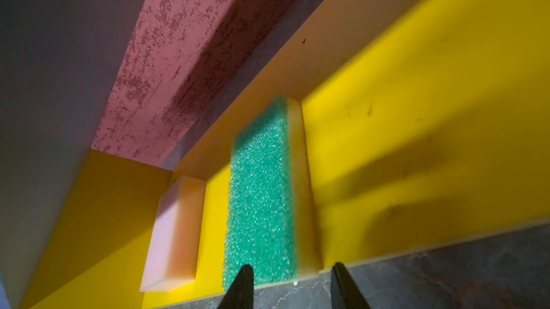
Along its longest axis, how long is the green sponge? ~0.108 m
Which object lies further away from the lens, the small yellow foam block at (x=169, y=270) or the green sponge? the small yellow foam block
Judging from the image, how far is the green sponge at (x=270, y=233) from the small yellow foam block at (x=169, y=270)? ~0.142 m
